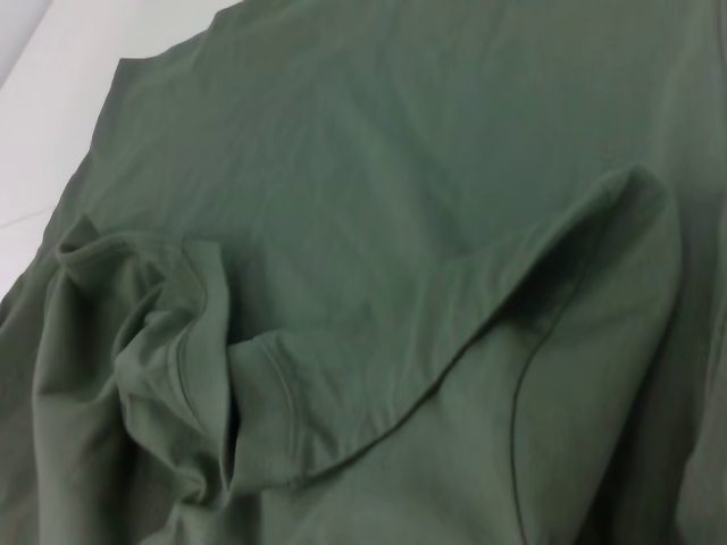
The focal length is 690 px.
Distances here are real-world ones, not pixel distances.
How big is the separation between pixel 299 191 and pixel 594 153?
179 mm

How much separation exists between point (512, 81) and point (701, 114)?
0.334 ft

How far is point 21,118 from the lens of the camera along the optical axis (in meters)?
0.81

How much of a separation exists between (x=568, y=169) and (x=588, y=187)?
0.02 meters

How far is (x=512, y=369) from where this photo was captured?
25.3cm

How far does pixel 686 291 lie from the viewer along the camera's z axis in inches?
9.19

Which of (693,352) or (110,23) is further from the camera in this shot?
(110,23)

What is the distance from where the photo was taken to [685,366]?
0.728 ft

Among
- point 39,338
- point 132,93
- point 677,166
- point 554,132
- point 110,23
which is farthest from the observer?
point 110,23

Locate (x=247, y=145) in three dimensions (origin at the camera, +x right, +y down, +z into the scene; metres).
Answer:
(-0.084, -0.089, 0.471)

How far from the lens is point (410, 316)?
298mm

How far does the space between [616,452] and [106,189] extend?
46.9cm

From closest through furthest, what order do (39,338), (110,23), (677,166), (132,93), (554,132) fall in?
(677,166)
(554,132)
(39,338)
(132,93)
(110,23)

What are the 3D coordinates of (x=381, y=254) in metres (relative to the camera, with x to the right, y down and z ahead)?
(0.005, -0.010, 0.332)

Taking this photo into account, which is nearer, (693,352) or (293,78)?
(693,352)

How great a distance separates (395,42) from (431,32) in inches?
1.06

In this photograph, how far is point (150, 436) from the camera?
0.35 metres

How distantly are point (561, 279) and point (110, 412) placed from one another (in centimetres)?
25.9

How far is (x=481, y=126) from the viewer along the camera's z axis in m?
0.34

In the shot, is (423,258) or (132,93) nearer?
(423,258)

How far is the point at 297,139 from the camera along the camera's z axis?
0.44 meters

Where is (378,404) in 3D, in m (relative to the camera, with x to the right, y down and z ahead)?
(0.004, 0.053, 0.280)

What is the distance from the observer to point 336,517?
0.26 meters
